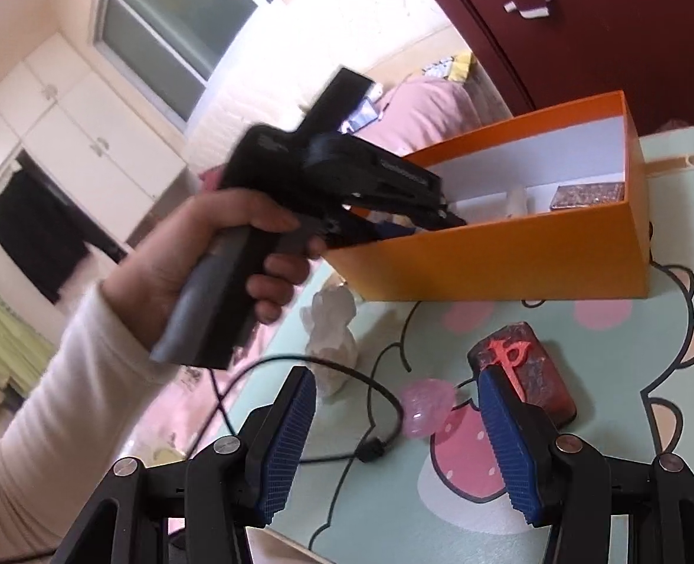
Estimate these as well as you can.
Weighing the red character at [526, 362] against the box at [514, 262] for camera distance, the nearer is the red character.
The estimated depth of the pink heart at [426, 406] from the camera is 7.7 in.
Going straight from the spot at pixel [223, 97] to the red character at [526, 362] covers 65.9 in.
How much farther the spot at pixel [223, 97] is than the spot at pixel [459, 433] from the camera: 48.9 in.
In camera coordinates, the spot at pixel [92, 379] has a depth of 7.0 in.
Between the spot at pixel [336, 401] and the spot at pixel [638, 156], the nearer to the camera turns out to be the spot at pixel [638, 156].
The camera's distance to the spot at pixel [179, 265] comes out to 7.2 in.
